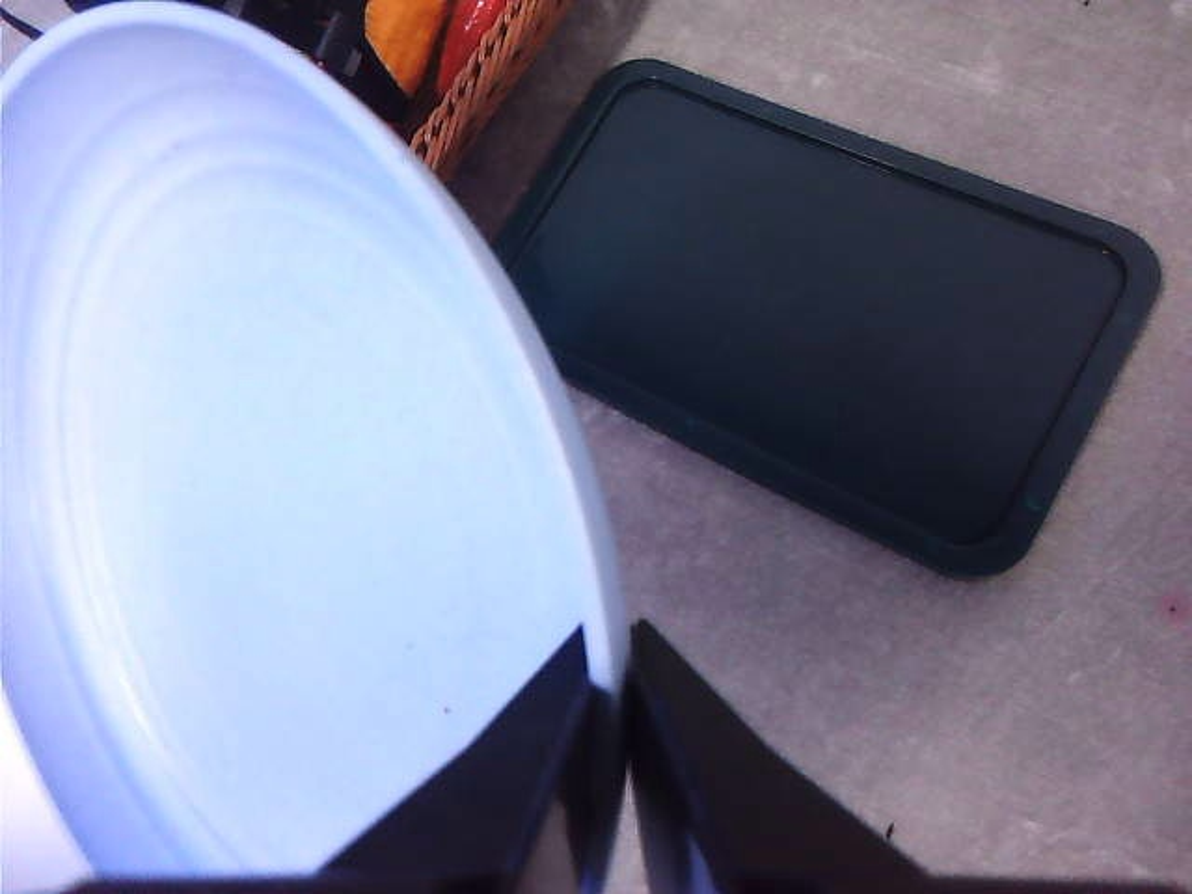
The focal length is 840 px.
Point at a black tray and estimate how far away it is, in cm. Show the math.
Pixel: (866, 325)
Edges: (549, 161), (1089, 428)
Span in pixels = √((1089 - 549)² + (428 - 161)²) = 602 px
Physical span ≈ 26.9 cm
Distance = focal length · physical span / span in pixels = 840 · 26.9 / 602 = 37.5 cm
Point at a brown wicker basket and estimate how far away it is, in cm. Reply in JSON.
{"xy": [503, 56], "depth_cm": 37.2}
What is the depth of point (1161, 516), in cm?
32.1
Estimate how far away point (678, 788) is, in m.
0.078
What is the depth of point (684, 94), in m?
0.414
